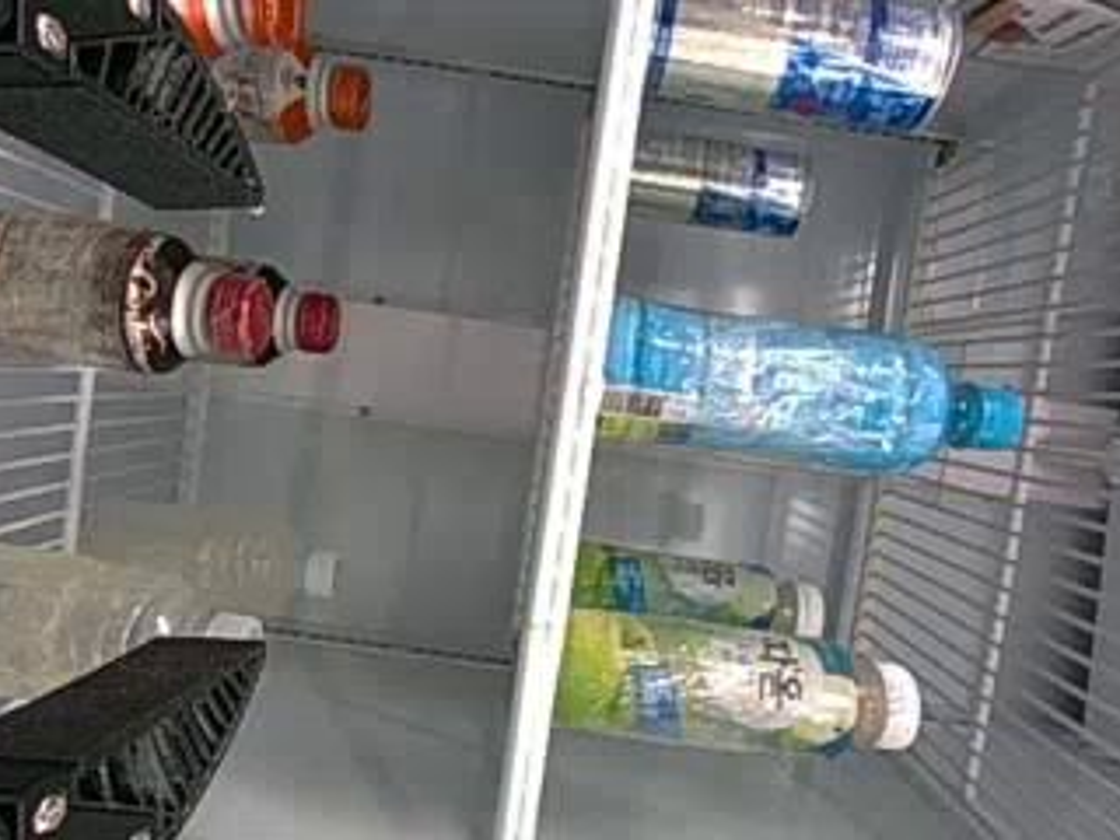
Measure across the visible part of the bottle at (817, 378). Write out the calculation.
True size ≈ 6.1 cm
Edge pixels: (805, 463), (825, 328)
Apparent size = √((825 - 805)² + (463 - 328)²) = 136 px
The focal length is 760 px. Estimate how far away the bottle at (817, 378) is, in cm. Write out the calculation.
Depth = focal length · true size / apparent size = 760 · 6.1 / 136 = 34.1 cm
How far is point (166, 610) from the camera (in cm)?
34.5
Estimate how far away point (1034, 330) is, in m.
0.521
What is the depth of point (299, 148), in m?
0.611
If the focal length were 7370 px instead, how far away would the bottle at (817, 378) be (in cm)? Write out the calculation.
Depth = focal length · true size / apparent size = 7370 · 6.1 / 136 = 330.6 cm
